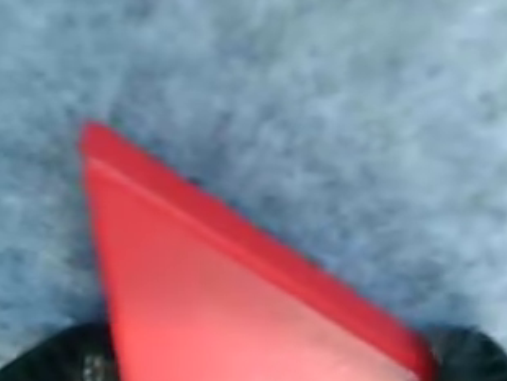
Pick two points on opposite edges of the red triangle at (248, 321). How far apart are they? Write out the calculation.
Real span ≈ 3.6 cm
Opposite edges: (114, 346), (363, 300)
Apparent span = √((363 - 114)² + (346 - 300)²) = 253 px
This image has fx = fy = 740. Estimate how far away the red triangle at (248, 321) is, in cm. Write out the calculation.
Distance = focal length × real span / apparent span = 740 × 3.6 / 253 = 10.5 cm
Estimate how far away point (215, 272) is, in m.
0.097
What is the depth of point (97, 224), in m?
0.094
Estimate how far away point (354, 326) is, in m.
0.103
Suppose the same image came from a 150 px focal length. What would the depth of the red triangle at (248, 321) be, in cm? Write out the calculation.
Distance = focal length × real span / apparent span = 150 × 3.6 / 253 = 2.1 cm
